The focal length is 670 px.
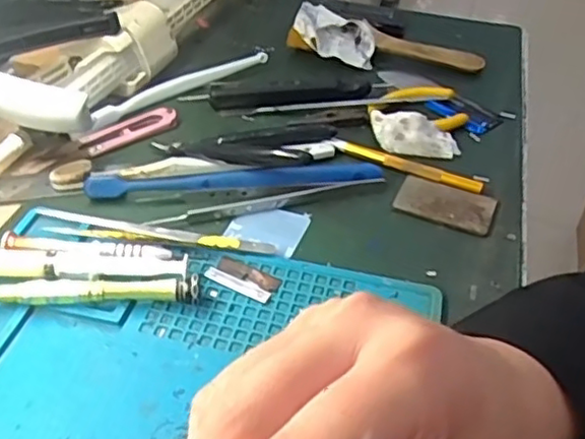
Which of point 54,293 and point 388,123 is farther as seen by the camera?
point 388,123

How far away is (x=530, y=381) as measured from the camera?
0.211m

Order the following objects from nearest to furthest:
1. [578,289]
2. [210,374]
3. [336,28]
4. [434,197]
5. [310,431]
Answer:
[310,431] < [578,289] < [210,374] < [434,197] < [336,28]

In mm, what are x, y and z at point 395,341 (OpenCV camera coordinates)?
(27, 32, 176)

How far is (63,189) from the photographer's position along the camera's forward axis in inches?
16.55

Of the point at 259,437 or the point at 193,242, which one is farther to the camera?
the point at 193,242

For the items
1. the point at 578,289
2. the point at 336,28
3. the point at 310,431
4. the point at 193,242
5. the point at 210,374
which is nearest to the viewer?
the point at 310,431

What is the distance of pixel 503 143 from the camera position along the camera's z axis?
474mm

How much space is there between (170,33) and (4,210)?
19.5cm

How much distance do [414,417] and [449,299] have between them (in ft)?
0.681

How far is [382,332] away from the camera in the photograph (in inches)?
7.13

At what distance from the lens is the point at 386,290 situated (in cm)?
37.0

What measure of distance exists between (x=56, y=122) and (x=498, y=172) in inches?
11.34

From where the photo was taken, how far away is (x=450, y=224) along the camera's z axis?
410 millimetres

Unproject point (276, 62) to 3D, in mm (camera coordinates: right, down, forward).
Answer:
(-13, -129, 541)

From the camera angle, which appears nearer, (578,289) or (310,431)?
(310,431)

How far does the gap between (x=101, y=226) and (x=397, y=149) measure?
20.5 centimetres

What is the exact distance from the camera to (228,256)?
38.0cm

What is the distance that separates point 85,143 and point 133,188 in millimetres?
66

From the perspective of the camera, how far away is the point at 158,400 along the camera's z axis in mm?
314

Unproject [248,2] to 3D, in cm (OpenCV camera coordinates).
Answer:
(-4.4, -21.5, 65.0)

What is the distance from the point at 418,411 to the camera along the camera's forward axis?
16.6cm

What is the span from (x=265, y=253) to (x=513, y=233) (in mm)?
152
